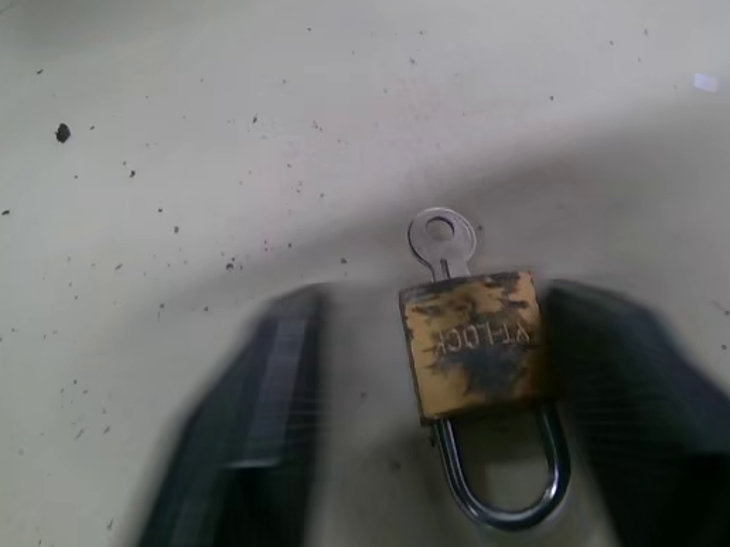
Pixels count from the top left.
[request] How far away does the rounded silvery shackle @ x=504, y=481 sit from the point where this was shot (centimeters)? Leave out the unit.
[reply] 8.8
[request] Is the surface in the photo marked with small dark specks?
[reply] Yes, it is.
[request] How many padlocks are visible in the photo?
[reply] One padlock.
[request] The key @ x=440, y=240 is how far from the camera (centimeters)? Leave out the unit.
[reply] 10.7
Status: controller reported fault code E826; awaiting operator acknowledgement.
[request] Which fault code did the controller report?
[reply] E826.
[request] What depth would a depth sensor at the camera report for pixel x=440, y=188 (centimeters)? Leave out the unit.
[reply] 11.2
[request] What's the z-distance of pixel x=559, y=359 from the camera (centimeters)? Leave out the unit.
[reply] 9.1
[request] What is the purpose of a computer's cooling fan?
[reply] A cooling fan moves air through the computer to carry heat away from its components.
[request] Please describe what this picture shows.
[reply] A worn, brass-coloured padlock with a key in it lies on a pale, speckled surface between two dark, blurry gripper fingers.
